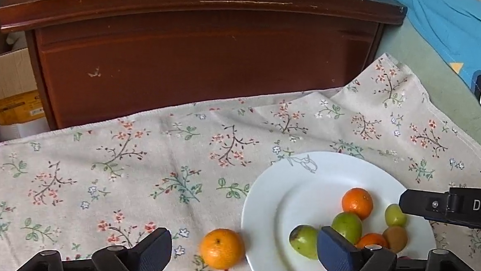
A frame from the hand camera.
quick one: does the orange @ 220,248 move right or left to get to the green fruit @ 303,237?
Right
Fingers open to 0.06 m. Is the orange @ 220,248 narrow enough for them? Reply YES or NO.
YES
